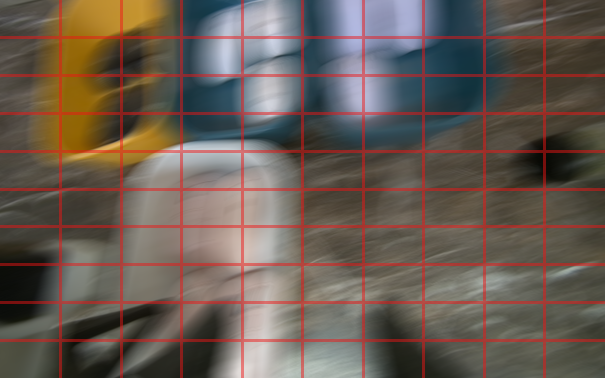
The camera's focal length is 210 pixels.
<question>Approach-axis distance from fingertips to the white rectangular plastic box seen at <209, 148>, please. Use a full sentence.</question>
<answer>Along where the gripper points, the separation between its tips and the white rectangular plastic box seen at <209, 148> is 14.9 cm.</answer>
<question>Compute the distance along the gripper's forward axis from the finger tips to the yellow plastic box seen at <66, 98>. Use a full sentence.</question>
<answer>Counting only the direction the gripper points, the yellow plastic box seen at <66, 98> is ahead of the jaw tips by 23.7 cm.</answer>
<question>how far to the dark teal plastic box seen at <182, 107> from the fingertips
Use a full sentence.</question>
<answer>The Euclidean distance from the gripper fingertips to the dark teal plastic box seen at <182, 107> is 25.8 cm.</answer>
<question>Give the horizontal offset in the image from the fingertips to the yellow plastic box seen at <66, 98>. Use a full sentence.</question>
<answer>Seen from the wrist camera, the yellow plastic box seen at <66, 98> is offset from the fingertips by 31.6 cm to the left.</answer>
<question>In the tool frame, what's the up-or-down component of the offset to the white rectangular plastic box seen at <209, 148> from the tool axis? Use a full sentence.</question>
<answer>In the gripper frame, the vertical correction needed to align with the white rectangular plastic box seen at <209, 148> is 2.4 cm up.</answer>
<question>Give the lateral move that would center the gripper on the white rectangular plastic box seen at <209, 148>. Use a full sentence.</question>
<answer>The left-right offset of the white rectangular plastic box seen at <209, 148> with respect to the end effector is 9.6 cm to the left.</answer>
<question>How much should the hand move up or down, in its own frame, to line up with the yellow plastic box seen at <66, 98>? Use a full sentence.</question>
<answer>Viewed through the wrist-mounted camera, the yellow plastic box seen at <66, 98> is displaced vertically from the gripper's boresight by 6.1 cm up.</answer>
